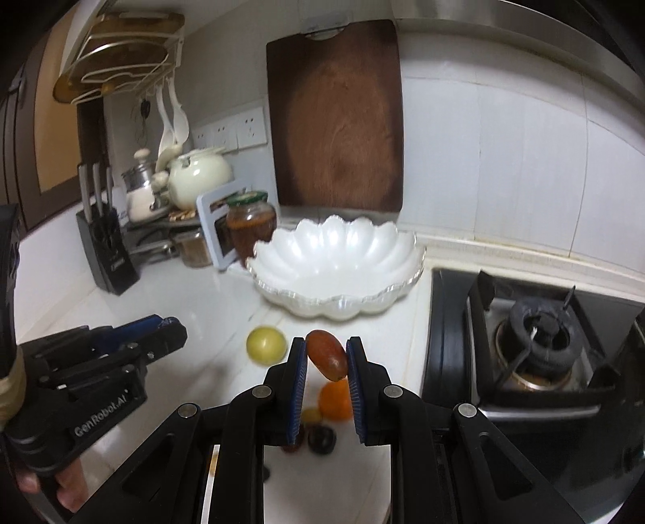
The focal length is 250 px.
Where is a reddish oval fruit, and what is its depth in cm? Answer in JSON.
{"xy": [325, 352], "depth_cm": 11.4}
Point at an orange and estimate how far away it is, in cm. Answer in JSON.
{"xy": [334, 402], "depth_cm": 20.8}
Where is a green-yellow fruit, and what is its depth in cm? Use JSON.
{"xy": [265, 342], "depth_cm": 26.6}
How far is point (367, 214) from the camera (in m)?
0.498
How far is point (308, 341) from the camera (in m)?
0.121
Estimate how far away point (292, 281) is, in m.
0.429
